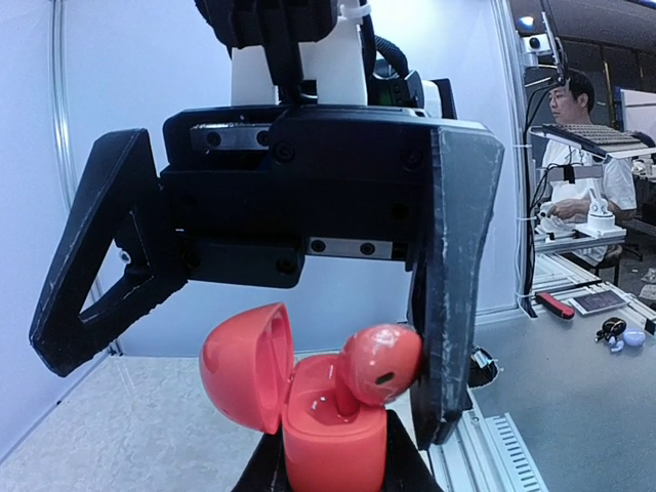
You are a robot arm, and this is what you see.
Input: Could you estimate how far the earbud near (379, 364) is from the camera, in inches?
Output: 2.5 in
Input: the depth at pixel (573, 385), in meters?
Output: 0.457 m
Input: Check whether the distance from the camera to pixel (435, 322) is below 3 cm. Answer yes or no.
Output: no
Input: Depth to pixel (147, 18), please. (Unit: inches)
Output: 24.4 in
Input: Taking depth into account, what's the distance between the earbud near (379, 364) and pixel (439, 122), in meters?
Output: 0.073 m
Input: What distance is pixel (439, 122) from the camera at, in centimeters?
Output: 10.0 cm
